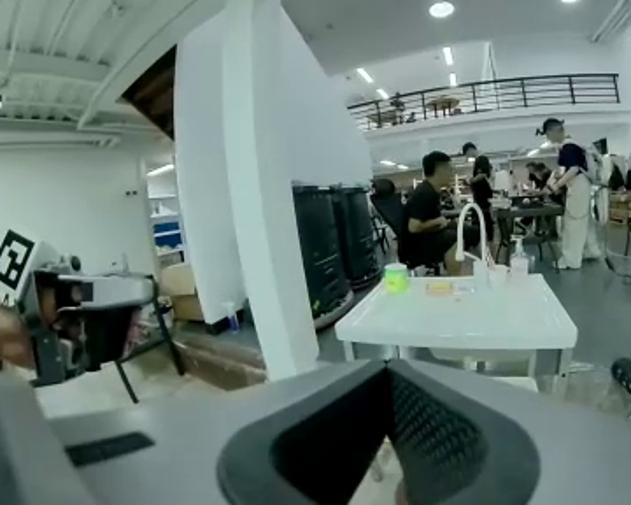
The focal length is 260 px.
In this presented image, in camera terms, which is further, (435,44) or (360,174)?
(435,44)

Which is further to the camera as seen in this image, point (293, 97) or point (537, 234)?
point (293, 97)

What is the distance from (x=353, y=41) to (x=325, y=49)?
2.955 feet

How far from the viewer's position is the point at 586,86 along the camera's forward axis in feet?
11.33

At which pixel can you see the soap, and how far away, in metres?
(440,288), 0.982 metres

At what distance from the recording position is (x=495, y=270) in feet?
2.86

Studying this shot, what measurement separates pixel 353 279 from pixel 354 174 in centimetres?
241.9

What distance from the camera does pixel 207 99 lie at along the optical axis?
198.4cm

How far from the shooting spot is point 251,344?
6.289ft

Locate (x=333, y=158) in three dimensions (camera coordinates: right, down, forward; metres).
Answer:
(0.227, -1.354, 3.718)

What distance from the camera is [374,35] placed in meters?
5.68

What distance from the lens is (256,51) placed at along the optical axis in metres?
1.17

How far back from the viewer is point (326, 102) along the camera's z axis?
3.67 meters

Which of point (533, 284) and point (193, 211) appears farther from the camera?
point (193, 211)

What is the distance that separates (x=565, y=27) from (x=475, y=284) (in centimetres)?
805.6

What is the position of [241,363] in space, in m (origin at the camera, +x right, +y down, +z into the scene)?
(-0.498, 0.707, 1.698)

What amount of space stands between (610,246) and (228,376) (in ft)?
14.18

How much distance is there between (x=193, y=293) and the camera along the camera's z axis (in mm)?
2241

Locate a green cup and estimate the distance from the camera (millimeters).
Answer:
[397,281], 1055 millimeters
